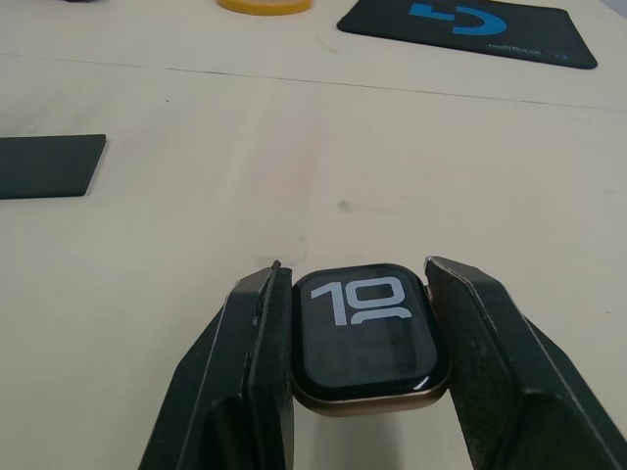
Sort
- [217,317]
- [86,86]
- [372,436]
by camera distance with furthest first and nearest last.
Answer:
[86,86] → [372,436] → [217,317]

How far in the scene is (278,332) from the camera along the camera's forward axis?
0.071 meters

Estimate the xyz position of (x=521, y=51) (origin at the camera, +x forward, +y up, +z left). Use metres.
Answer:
(0.373, 0.179, -0.204)

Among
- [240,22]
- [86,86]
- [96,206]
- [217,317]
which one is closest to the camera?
[217,317]

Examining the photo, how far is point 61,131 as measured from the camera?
0.749 ft

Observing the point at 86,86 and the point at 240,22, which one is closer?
the point at 86,86

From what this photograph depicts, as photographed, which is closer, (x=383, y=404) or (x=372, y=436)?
(x=383, y=404)

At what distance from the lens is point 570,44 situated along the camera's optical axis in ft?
1.303

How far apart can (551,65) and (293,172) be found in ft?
0.994

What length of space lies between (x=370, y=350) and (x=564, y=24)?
0.540 metres

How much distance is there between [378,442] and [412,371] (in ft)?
0.153

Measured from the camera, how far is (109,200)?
0.613ft

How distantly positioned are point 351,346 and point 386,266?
1.02 inches

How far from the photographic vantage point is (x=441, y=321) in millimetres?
88

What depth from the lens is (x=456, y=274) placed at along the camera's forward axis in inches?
3.26

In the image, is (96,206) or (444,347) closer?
(444,347)

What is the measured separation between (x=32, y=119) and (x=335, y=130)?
186 millimetres

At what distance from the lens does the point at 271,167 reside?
0.693ft

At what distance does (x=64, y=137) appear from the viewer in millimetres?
221

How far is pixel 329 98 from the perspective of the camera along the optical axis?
0.907 feet

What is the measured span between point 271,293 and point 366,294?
2.3 cm

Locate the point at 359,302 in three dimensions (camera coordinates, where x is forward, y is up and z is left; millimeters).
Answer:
(89, -15, -11)

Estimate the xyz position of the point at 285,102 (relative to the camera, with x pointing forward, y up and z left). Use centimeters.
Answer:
(26.8, 9.2, 1.9)
